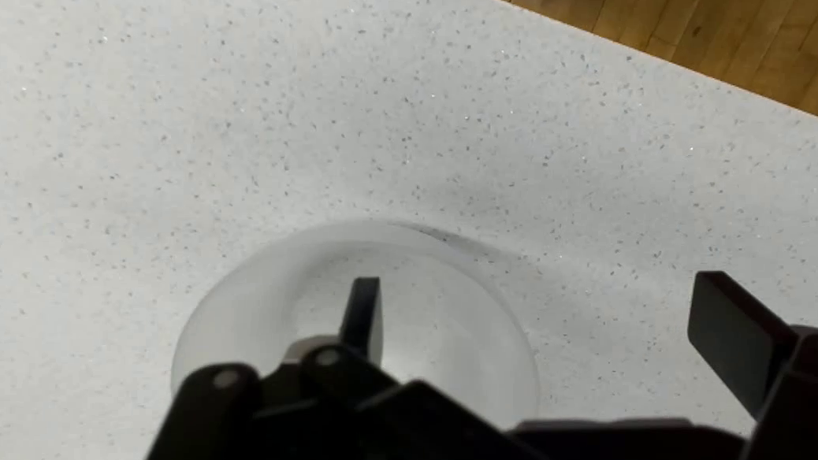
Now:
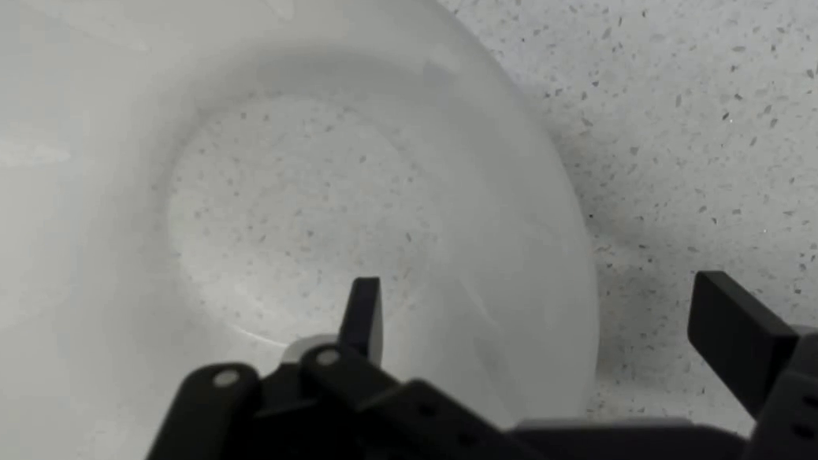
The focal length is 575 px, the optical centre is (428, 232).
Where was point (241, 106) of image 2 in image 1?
[346, 255]
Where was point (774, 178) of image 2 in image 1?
[636, 304]
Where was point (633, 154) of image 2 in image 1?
[563, 289]
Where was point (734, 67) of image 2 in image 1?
[617, 250]
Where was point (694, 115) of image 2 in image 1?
[596, 271]
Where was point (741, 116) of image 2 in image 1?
[620, 273]
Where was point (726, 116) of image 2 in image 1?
[612, 273]
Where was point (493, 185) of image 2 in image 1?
[486, 301]
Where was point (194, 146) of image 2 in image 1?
[315, 273]
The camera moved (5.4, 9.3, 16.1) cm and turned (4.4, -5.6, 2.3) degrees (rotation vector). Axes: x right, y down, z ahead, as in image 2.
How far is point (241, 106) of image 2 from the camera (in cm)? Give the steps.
In image 1: (346, 255)
Lens distortion: small
Without the rotation = (346, 255) rotated by (-4.4, 5.6, -2.3) degrees = (404, 301)
Shift in y = 301 − 106 = 195 px
Pixels from centre = 301 − 232 = 69 px
Depth = (focal length × move down − pixels from centre × move ahead) ÷ shift = (575 × 9.3 − 69 × 16.1) ÷ 195 = (5347.5 − 1110.9) ÷ 195 = 4236.6 ÷ 195 = 21.7 cm
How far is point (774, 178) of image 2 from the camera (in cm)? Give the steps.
In image 1: (636, 304)
Lens distortion: small
Without the rotation = (636, 304) rotated by (-4.4, 5.6, -2.3) degrees = (709, 343)
Shift in y = 343 − 178 = 165 px
Pixels from centre = 343 − 232 = 111 px
Depth = (focal length × move down − pixels from centre × move ahead) ÷ shift = (575 × 9.3 − 111 × 16.1) ÷ 165 = (5347.5 − 1787.1) ÷ 165 = 3560.4 ÷ 165 = 21.6 cm
